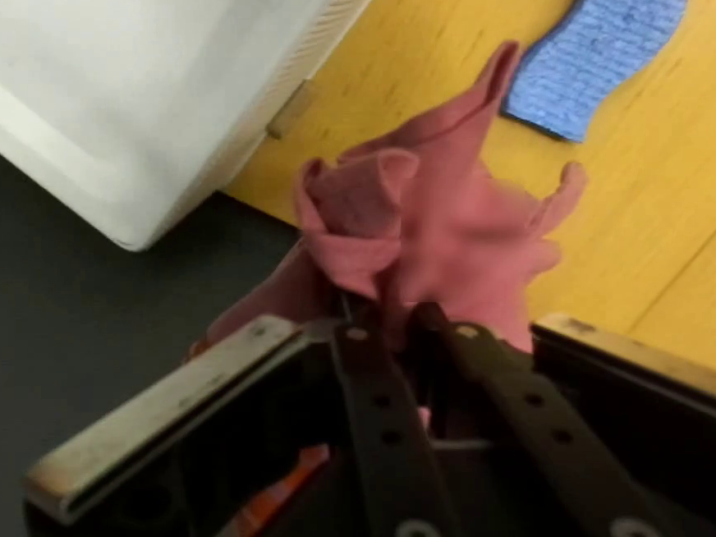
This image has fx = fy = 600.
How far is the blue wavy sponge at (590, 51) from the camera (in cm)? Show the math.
True size ≈ 6.4 cm
Opposite edges: (554, 25), (628, 78)
Apparent size = sqrt((628 - 554)^2 + (78 - 25)^2) = 91 px
Depth = focal length * true size / apparent size = 600 * 6.4 / 91 = 42.2 cm
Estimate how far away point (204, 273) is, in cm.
60.4
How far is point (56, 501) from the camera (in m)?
0.08
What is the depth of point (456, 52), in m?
0.46
